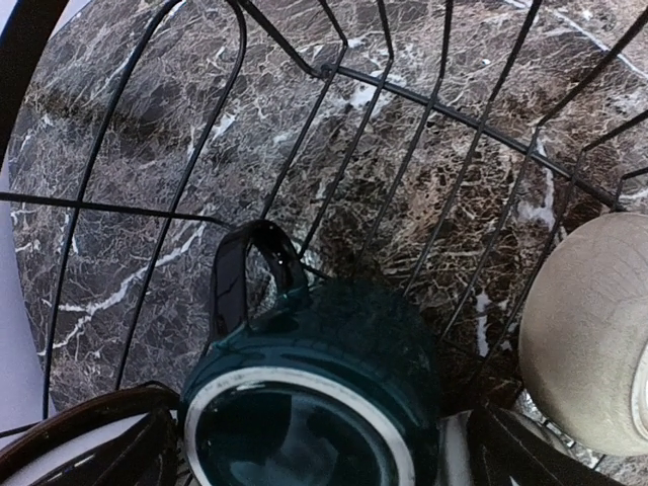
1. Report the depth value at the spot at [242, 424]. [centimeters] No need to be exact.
Approx. 9 centimeters.
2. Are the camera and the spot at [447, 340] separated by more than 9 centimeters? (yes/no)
Yes.
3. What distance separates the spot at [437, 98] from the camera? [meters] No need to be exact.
Approx. 0.17 meters.
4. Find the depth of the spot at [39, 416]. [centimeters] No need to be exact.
Approx. 28 centimeters.
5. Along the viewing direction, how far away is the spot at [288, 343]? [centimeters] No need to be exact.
Approx. 9 centimeters.
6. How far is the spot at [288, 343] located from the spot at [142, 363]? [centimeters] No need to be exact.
Approx. 21 centimeters.
